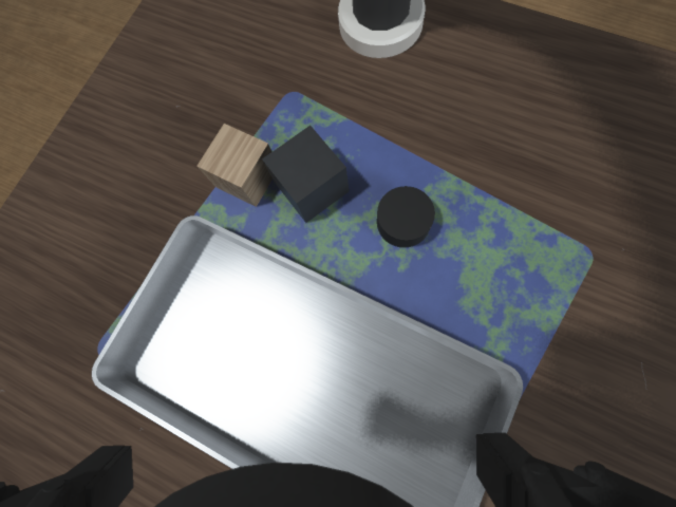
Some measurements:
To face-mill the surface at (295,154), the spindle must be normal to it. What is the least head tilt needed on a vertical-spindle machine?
0 degrees
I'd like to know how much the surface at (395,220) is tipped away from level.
0 degrees
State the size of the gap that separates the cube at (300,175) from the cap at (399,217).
35 millimetres
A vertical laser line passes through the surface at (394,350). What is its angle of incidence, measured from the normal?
0 degrees
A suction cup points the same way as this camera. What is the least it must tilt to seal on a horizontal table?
15 degrees
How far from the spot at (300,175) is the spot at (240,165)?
56 millimetres
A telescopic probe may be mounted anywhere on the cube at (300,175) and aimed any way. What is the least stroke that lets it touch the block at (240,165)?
5 millimetres
